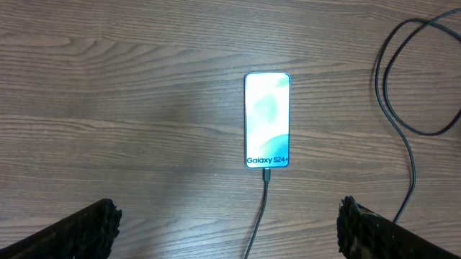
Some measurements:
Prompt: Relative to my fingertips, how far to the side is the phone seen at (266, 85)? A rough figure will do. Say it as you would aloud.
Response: Fifty-eight millimetres right.

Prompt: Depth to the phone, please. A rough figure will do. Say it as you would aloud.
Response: Three hundred eighty-four millimetres.

